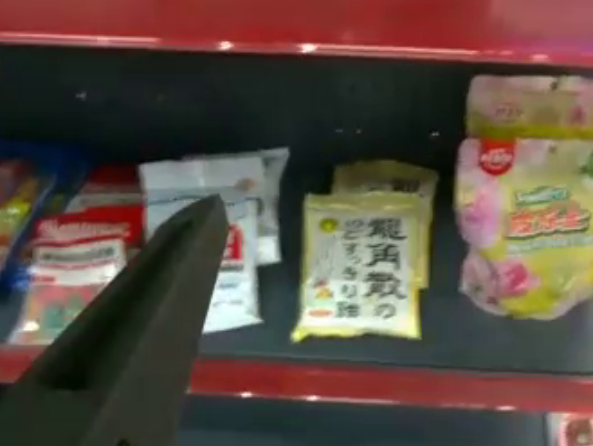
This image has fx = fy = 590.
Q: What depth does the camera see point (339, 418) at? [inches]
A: 38.3
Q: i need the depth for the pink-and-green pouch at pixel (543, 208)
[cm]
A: 52.0
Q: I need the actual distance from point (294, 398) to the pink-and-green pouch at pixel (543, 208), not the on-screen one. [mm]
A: 321
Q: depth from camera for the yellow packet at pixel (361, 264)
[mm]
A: 645
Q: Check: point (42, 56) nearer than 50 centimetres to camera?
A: no
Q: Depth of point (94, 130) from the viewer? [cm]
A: 82.6
